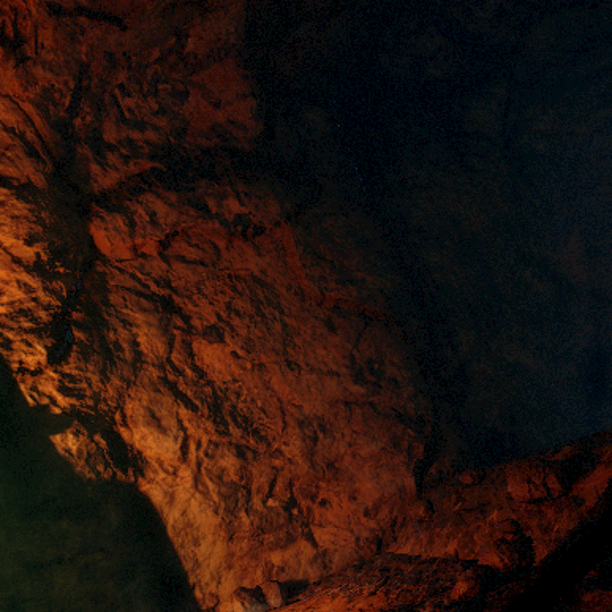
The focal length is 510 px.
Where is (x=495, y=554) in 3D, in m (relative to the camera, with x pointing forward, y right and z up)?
(2.61, 1.03, -1.35)

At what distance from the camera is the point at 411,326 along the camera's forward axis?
4890 mm

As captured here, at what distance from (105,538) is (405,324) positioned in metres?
3.18

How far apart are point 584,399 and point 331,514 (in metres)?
3.78

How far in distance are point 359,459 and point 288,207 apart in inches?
95.1

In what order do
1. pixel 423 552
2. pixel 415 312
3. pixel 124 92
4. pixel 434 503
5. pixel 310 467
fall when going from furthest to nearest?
pixel 415 312, pixel 124 92, pixel 310 467, pixel 434 503, pixel 423 552

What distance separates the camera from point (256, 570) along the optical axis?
3.82m

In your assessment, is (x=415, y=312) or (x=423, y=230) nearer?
(x=415, y=312)

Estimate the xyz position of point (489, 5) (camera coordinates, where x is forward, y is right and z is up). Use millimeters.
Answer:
(5547, 1798, 2904)

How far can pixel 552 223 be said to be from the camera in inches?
262

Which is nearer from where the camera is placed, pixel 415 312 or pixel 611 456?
pixel 611 456

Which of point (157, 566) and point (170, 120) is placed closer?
point (157, 566)

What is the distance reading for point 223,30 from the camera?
181 inches

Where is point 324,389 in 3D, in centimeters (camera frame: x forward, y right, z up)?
(444, 17, -76)

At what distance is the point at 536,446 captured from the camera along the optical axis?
447cm

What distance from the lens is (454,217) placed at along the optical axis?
5.90 metres

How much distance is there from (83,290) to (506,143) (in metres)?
5.33

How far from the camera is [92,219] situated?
427 cm

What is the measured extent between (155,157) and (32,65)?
1.13 metres

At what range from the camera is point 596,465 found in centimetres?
266

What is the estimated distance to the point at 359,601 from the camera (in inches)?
115

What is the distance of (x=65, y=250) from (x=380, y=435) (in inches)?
116

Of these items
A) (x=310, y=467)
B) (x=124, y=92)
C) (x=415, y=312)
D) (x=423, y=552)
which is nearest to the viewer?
(x=423, y=552)
